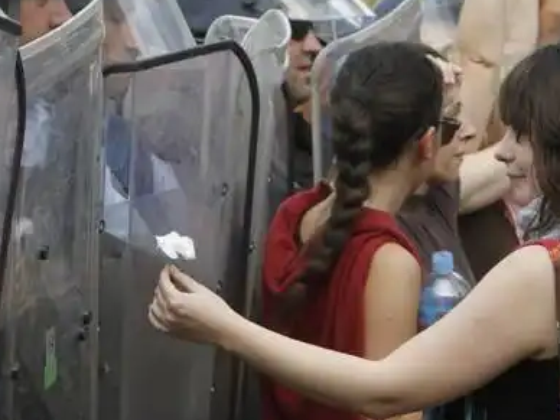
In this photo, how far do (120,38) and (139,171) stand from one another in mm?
562

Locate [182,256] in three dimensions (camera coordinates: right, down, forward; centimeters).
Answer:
(-21, 10, 407)

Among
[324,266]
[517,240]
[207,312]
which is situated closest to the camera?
[207,312]

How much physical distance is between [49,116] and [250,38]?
1.07m

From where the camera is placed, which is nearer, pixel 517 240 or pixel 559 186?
pixel 559 186

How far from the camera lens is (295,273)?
392 cm

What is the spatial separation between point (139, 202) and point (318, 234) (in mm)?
394

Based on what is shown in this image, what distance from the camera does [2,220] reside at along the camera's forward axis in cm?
332

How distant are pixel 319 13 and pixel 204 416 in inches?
54.6

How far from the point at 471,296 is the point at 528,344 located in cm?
11

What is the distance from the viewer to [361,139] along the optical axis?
3.95m

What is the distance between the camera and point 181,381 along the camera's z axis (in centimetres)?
413

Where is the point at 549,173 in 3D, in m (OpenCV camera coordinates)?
(0.44, -0.06, 3.17)

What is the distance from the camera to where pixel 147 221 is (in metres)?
4.02

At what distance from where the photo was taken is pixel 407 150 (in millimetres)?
4002

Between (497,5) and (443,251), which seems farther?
(497,5)

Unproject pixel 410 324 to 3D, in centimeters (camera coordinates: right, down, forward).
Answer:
(25, 22, 375)

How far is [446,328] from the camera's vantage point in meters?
2.99

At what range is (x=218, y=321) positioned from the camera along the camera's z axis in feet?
10.3

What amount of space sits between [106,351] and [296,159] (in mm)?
1166

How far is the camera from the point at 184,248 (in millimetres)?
4073

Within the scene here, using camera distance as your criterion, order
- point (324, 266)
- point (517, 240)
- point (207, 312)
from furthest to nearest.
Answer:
point (517, 240) > point (324, 266) > point (207, 312)

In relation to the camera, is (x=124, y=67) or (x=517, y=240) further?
(x=517, y=240)
